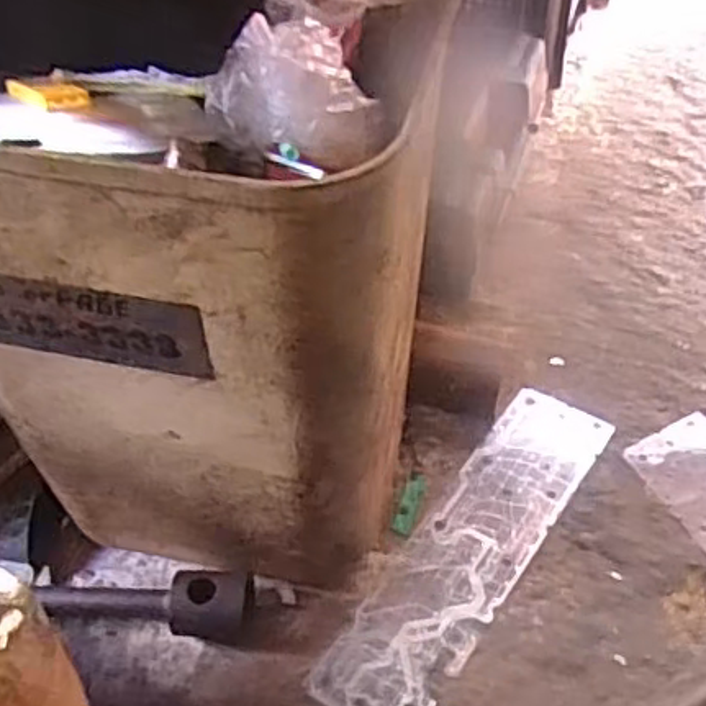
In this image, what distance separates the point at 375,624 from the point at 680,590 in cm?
30.0

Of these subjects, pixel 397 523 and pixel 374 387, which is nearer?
pixel 374 387

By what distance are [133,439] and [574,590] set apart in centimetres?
44.3

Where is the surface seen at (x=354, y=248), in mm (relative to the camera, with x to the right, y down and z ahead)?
(1, -59, 535)

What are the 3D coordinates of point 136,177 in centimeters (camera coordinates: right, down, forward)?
(-11.2, -9.1, 50.6)

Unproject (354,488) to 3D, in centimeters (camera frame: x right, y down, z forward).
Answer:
(0.1, 11.0, 75.3)

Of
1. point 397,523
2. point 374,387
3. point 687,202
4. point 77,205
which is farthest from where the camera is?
point 687,202

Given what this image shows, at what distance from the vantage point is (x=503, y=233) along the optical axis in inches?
47.49

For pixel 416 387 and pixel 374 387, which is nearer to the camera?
pixel 374 387

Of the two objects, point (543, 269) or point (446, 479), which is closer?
point (446, 479)

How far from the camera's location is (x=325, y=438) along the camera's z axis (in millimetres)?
690

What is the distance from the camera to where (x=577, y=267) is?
1158 millimetres

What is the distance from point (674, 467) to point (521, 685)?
0.969ft

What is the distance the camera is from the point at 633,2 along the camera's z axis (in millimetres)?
1553

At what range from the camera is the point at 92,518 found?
2.865ft

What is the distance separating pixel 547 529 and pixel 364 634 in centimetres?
21.5

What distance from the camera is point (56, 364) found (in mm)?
681

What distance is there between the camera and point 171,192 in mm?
510

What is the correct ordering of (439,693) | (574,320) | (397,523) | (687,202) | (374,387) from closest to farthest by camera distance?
(374,387) < (439,693) < (397,523) < (574,320) < (687,202)

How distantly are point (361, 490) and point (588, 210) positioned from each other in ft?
2.080

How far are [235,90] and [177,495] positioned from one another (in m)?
0.369

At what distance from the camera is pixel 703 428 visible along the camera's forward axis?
99.3 cm

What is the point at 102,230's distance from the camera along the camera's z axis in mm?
550
